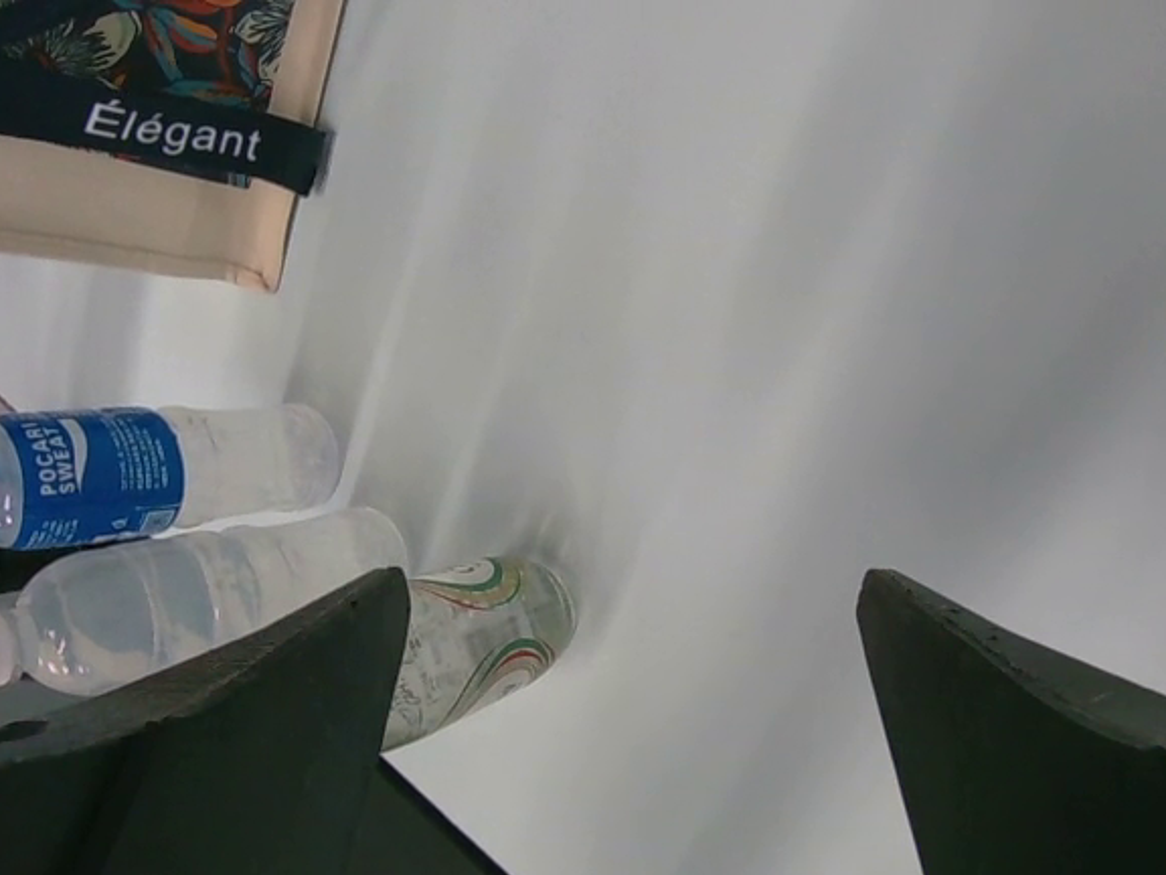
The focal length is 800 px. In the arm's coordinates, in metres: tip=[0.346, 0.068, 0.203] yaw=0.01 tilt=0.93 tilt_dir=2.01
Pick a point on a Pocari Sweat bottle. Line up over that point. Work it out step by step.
Pocari Sweat bottle: at (106, 474)
Spot straight below the gripper: (870, 504)
Error right in the picture ≈ -0.313 m
Error up in the picture ≈ 0.011 m
Picture right, in the arm's axes = (cos(yaw), sin(yaw)) = (cos(0.01), sin(0.01)) = (1.000, 0.010)
Picture up, in the arm's axes = (-sin(yaw), cos(yaw)) = (-0.010, 1.000)
Move = error right * picture right + error up * picture up = -0.313 * (1.000, 0.010) + 0.011 * (-0.010, 1.000) = (-0.313, 0.008) m
Goal = tip + move = (0.346, 0.068) + (-0.313, 0.008) = (0.033, 0.076) m
Length of the move = sqrt((-0.313)^2 + 0.008^2) = 0.313 m
Lined up already (within 0.02 m)? 0.313 >= 0.02, so no
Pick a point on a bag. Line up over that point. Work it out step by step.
Bag: at (191, 96)
Spot straight below the gripper: (870, 504)
Error right in the picture ≈ -0.337 m
Error up in the picture ≈ 0.205 m
Picture right, in the arm's axes = (cos(yaw), sin(yaw)) = (cos(0.01), sin(0.01)) = (1.000, 0.010)
Picture up, in the arm's axes = (-sin(yaw), cos(yaw)) = (-0.010, 1.000)
Move = error right * picture right + error up * picture up = -0.337 * (1.000, 0.010) + 0.205 * (-0.010, 1.000) = (-0.339, 0.202) m
Goal = tip + move = (0.346, 0.068) + (-0.339, 0.202) = (0.007, 0.270) m
Length of the move = sqrt((-0.339)^2 + 0.202^2) = 0.395 m
Lined up already (within 0.02 m)? 0.395 >= 0.02, so no
